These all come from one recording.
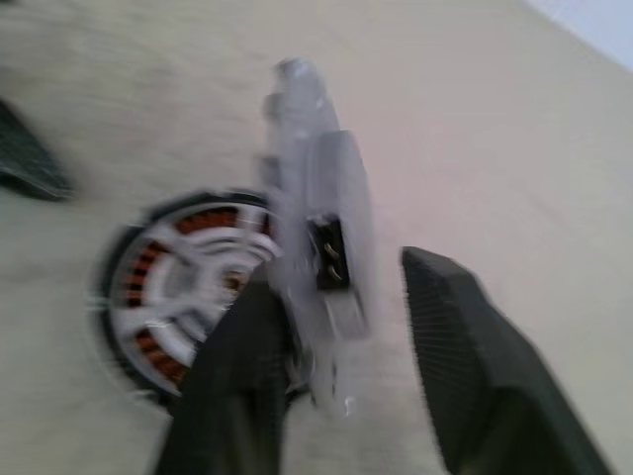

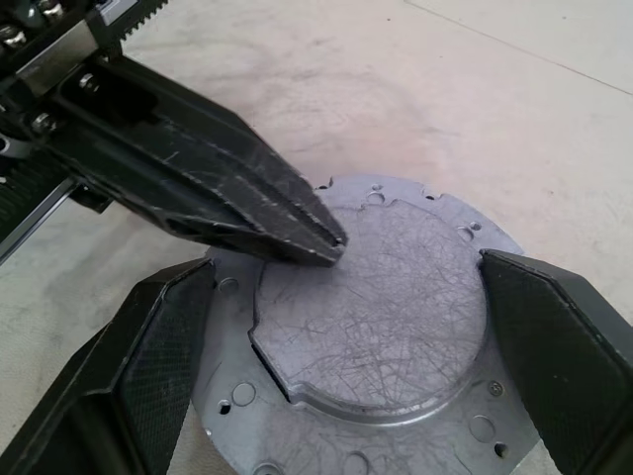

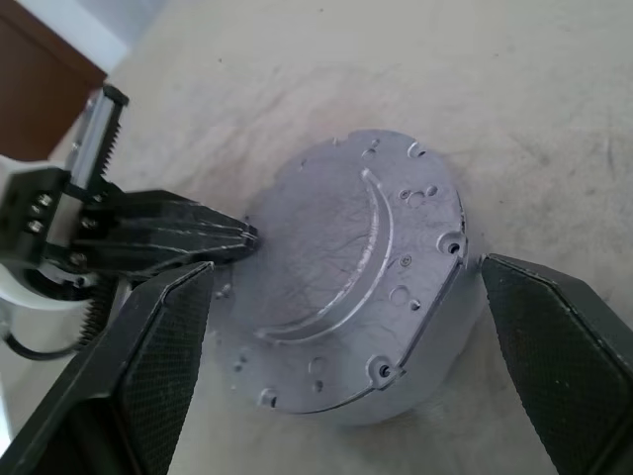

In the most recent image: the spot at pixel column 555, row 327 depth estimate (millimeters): 70
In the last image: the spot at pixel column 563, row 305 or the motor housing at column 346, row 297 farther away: motor housing at column 346, row 297
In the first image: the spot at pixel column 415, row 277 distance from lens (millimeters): 88
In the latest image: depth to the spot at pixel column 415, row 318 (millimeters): 89
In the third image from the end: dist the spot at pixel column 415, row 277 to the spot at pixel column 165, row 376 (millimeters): 98
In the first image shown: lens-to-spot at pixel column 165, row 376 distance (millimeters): 136
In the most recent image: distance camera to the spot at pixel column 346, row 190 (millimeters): 119
